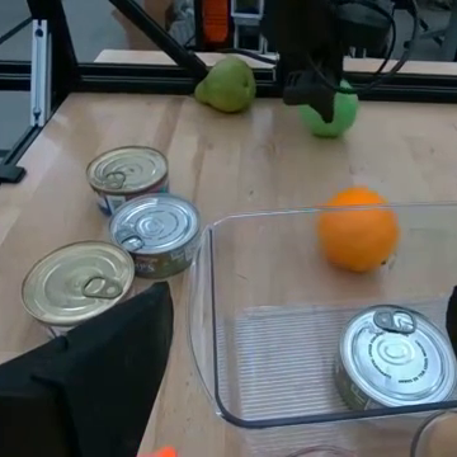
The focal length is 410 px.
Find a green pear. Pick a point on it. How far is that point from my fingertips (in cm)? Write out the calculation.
Where the fingertips would meet: at (308, 300), depth ≈ 10.9 cm
Green pear: at (225, 89), depth ≈ 58.8 cm
Ahead = object depth - fingertip depth = 58.8 - 10.9 = 47.9 cm
Right of the fingertips ≈ -7.3 cm
Down from the fingertips ≈ -22.2 cm
Straight-line distance = sqrt(ahead^2 + right^2 + down^2) = sqrt(47.9^2 + (-7.3)^2 + (-22.2)^2) = 53.3 cm
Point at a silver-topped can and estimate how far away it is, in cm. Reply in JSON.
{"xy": [395, 367], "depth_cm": 28.3}
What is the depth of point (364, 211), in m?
0.367
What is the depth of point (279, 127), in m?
0.588
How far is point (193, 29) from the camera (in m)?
2.497
